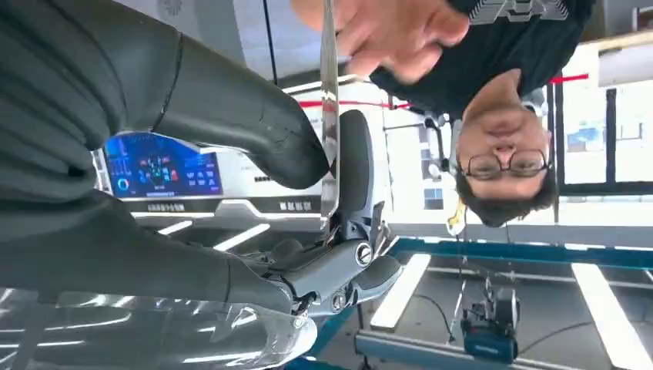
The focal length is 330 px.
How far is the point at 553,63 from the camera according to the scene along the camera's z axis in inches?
29.42

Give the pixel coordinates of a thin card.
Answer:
(330,116)

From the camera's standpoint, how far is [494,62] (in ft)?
2.348

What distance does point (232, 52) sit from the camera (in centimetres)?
133.9

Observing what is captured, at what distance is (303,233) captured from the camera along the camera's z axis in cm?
744.4

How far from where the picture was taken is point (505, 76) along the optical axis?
728 mm

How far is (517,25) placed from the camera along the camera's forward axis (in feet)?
2.257
